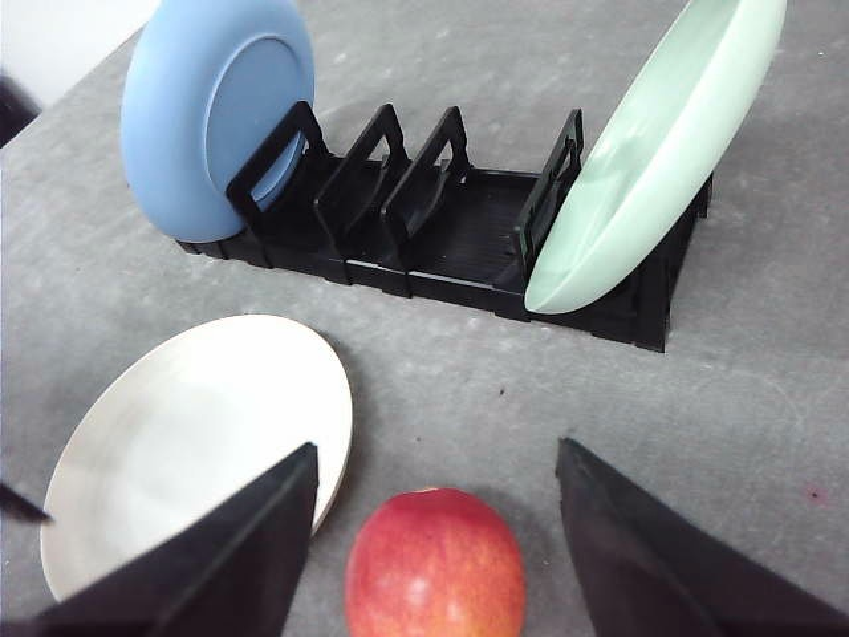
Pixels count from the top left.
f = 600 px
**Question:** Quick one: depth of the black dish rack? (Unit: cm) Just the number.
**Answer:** 43.4

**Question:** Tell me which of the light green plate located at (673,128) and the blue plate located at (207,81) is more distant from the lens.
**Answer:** blue plate

